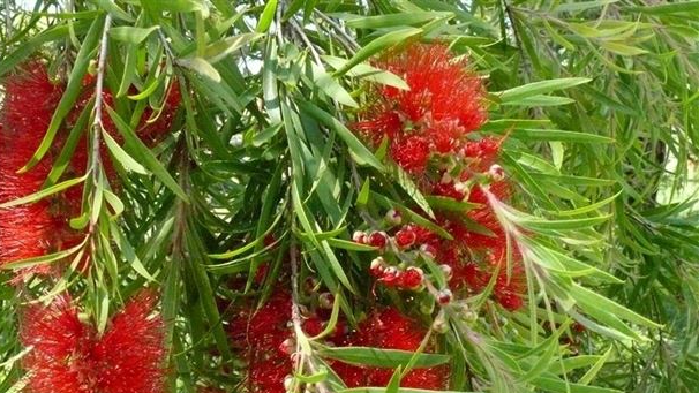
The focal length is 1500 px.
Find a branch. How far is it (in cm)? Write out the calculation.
Pixel: (98, 104)
Opposite edges: (91, 224), (107, 14)
Apparent size = sqrt((107 - 91)^2 + (224 - 14)^2) = 211 px
Physical size ≈ 9.2 cm
Depth = focal length * physical size / apparent size = 1500 * 9.2 / 211 = 65.4 cm
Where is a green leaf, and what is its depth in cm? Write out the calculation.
Pixel: (69, 91)
Opposite edges: (24, 171), (102, 17)
Apparent size = sqrt((102 - 24)^2 + (171 - 17)^2) = 173 px
Physical size ≈ 7.8 cm
Depth = focal length * physical size / apparent size = 1500 * 7.8 / 173 = 67.6 cm
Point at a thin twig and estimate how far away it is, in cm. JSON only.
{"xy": [312, 365], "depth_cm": 64.4}
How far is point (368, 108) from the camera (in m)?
0.687
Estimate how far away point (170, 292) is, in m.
0.764
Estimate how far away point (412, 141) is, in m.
0.652
